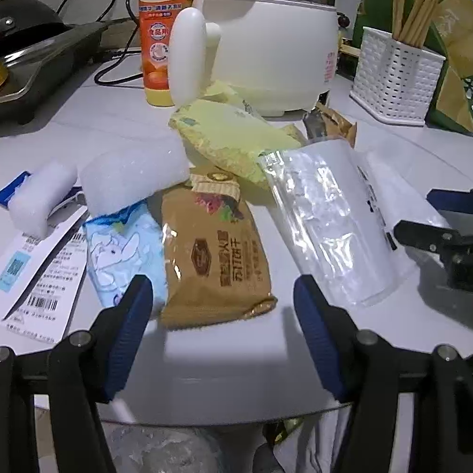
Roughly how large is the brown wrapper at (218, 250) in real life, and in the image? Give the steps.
Real size ≈ 7.3 cm
Edges: (218, 322), (219, 194)
Apparent size = √((219 - 218)² + (322 - 194)²) = 128 px
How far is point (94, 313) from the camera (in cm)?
14.8
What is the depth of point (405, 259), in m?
0.179
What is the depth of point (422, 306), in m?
0.151
